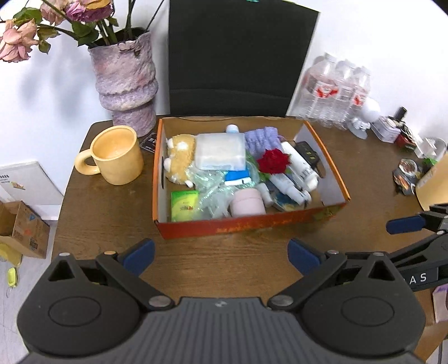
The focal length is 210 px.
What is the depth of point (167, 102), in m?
0.48
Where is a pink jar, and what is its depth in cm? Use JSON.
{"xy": [248, 202], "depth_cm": 31.6}
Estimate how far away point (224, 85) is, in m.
0.36
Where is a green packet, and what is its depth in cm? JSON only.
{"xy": [185, 206], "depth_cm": 34.0}
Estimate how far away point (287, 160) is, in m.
0.38
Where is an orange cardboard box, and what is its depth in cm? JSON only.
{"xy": [246, 225], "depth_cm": 32.0}
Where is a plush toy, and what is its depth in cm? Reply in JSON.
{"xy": [179, 160], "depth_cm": 35.3}
